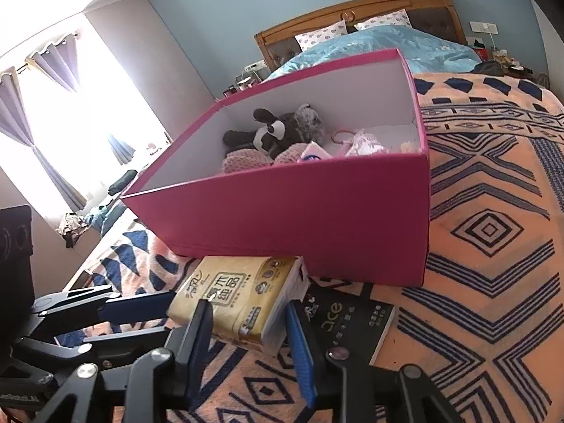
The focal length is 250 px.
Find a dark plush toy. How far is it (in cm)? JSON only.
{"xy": [278, 130], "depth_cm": 30.3}
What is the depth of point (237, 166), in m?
0.235
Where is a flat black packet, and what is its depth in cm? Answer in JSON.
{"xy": [347, 327], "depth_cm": 13.7}
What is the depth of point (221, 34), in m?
1.908
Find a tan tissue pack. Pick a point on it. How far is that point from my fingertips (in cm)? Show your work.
Where the fingertips would meet: pixel (249, 313), depth ≈ 12.9 cm
Tan tissue pack: pixel (233, 290), depth ≈ 13.2 cm
Forward = object depth - fingertip depth = 13.2 - 12.9 = 0.3 cm
Right of the fingertips ≈ -0.8 cm
Down from the fingertips ≈ -1.2 cm
Straight-line distance = sqrt(forward^2 + right^2 + down^2) = sqrt(0.3^2 + (-0.8)^2 + (-1.2)^2) = 1.5 cm
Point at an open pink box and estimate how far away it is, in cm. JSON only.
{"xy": [298, 216], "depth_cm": 14.4}
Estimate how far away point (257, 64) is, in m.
2.026
